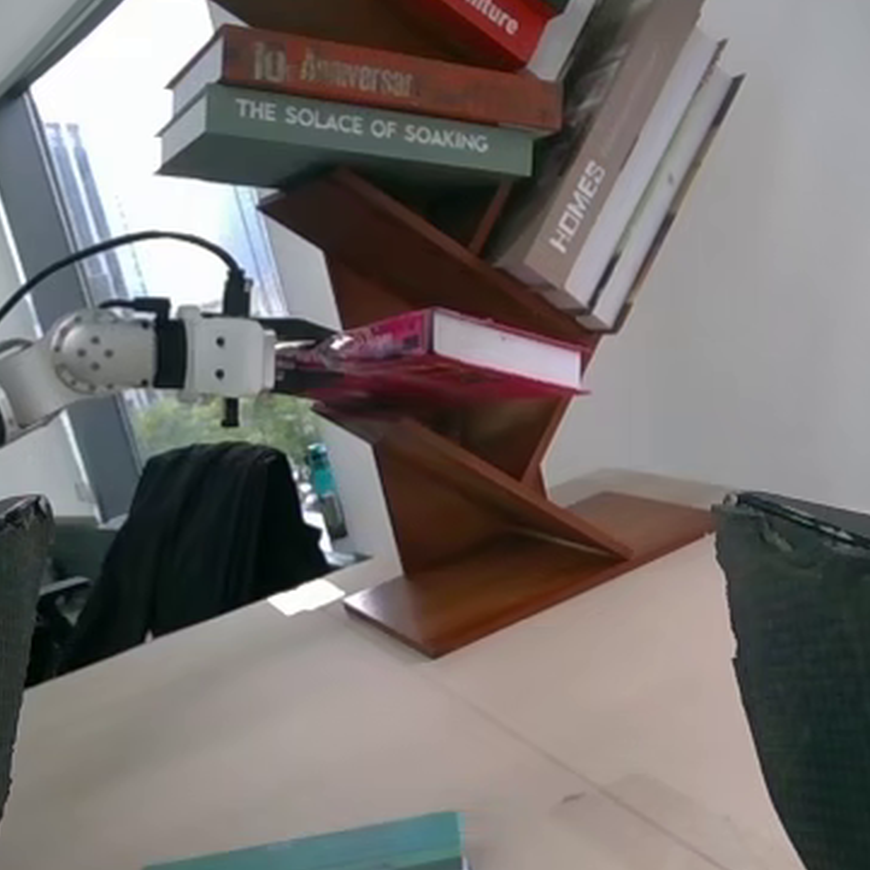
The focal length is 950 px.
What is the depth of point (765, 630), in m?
0.09
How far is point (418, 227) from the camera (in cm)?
65.5
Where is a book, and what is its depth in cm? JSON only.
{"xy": [249, 59], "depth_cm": 56.3}
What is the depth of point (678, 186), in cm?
71.3
